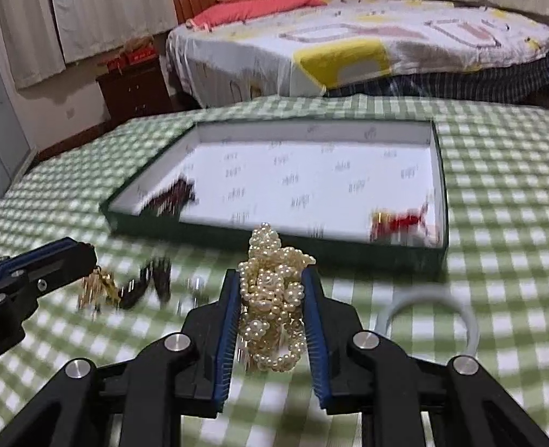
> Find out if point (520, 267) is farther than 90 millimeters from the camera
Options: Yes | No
Yes
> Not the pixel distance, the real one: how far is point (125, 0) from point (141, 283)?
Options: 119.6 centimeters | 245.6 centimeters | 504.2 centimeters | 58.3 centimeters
245.6 centimeters
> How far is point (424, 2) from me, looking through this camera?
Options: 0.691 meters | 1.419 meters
1.419 meters
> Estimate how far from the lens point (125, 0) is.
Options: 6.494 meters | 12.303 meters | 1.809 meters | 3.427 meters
1.809 meters
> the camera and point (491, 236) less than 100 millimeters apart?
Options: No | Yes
No
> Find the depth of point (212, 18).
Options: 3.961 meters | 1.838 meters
1.838 meters
